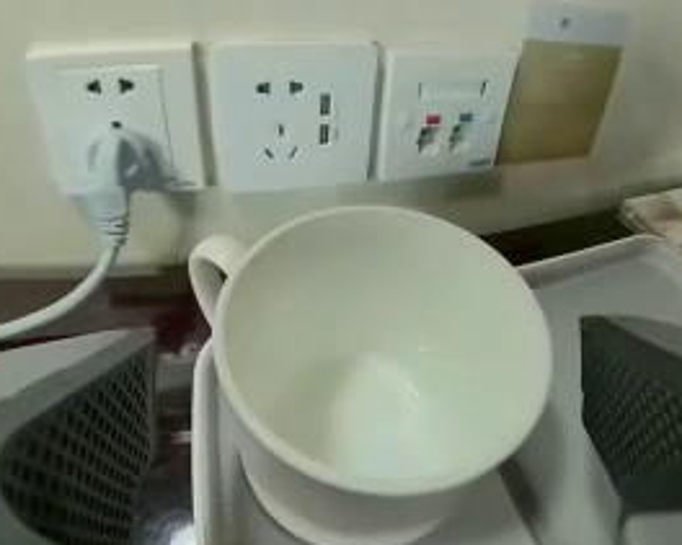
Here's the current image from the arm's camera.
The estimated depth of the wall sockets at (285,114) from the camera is 197 mm.
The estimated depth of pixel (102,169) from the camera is 181 mm.
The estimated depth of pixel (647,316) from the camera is 216 mm.
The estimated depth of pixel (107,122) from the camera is 178 mm.
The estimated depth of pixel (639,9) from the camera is 194 mm.
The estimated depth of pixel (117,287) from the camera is 237 mm.
